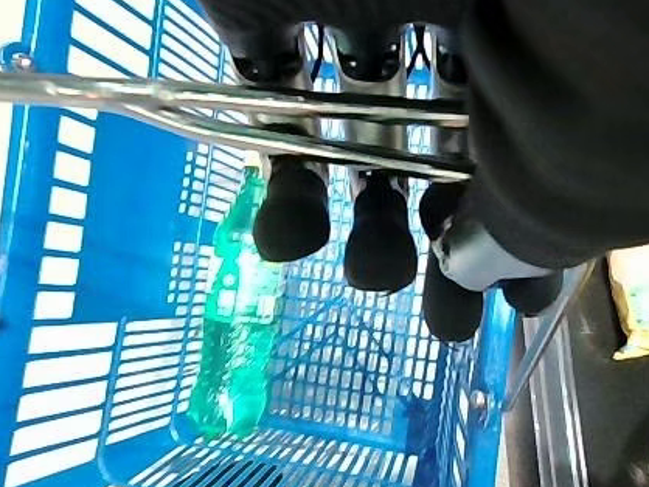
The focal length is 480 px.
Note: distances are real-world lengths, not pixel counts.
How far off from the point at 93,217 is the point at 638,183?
0.271m

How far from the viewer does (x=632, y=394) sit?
0.432 metres

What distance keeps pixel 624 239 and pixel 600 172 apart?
0.055 feet

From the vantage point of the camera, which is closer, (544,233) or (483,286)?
(544,233)

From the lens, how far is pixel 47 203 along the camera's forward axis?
10.09 inches

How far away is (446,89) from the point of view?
112 mm

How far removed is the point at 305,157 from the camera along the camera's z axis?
0.395ft

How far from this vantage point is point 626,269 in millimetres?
430

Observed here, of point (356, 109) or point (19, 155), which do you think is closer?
point (356, 109)

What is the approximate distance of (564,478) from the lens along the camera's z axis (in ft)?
1.343

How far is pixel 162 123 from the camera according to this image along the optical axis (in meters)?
0.121

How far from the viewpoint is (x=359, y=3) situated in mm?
76

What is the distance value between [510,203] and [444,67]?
4.6 cm

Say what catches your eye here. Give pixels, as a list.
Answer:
- green bottle [233,312]

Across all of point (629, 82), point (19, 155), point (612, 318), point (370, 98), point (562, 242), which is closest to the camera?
point (629, 82)

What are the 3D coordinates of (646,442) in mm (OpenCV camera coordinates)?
(308, 190, 419)

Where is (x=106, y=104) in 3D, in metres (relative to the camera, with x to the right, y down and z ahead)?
(-0.048, -0.030, 0.119)
